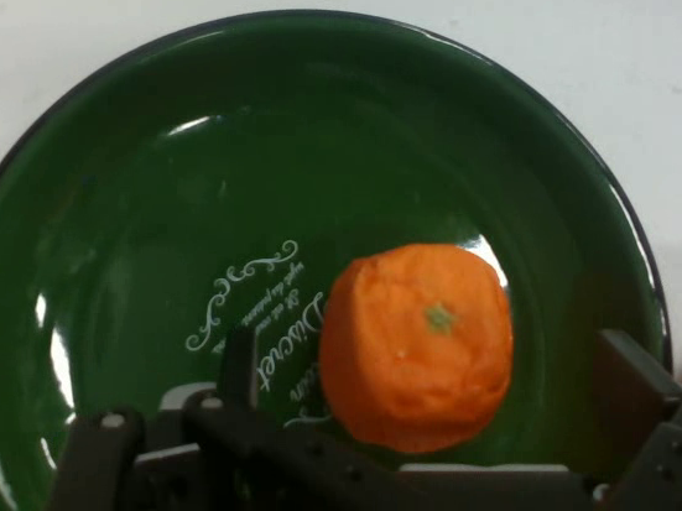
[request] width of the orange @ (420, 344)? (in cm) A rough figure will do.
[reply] Around 6 cm, I'd say.
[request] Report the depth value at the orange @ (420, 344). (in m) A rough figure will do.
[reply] The camera is 0.22 m from the orange @ (420, 344).
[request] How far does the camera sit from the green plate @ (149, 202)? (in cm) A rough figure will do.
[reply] Depth: 27 cm.
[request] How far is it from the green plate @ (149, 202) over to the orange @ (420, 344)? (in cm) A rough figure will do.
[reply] The distance is about 11 cm.
